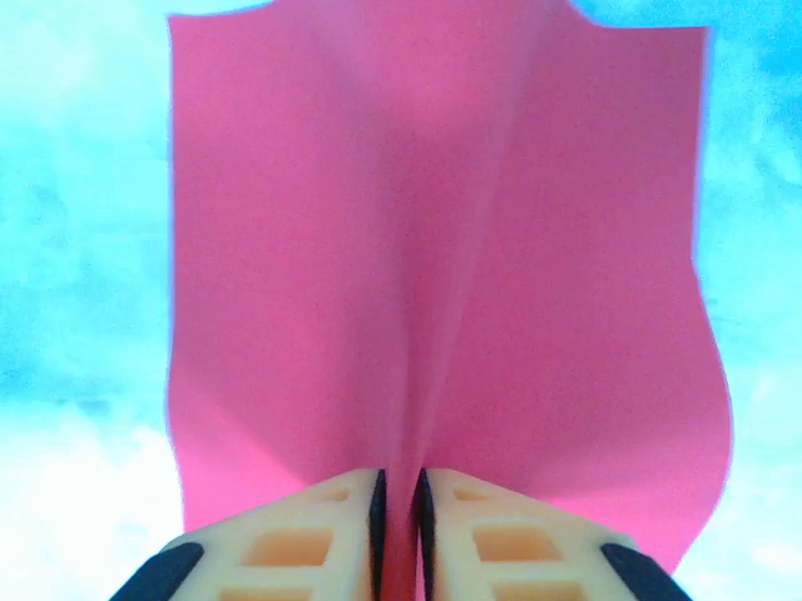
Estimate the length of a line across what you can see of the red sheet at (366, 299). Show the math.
Physical span ≈ 13.7 cm
Endpoints: (174, 299), (699, 299)
Span in the image = 699 − 174 = 525 px
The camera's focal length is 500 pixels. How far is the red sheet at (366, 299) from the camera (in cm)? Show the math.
Distance = focal length × physical span ÷ span in the image = 500 × 13.7 ÷ 525 = 13.0 cm
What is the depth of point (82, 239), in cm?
13.3
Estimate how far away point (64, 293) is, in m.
0.14
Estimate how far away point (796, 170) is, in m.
0.12
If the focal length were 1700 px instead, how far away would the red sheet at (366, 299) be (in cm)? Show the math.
Distance = focal length × physical span ÷ span in the image = 1700 × 13.7 ÷ 525 = 44.4 cm
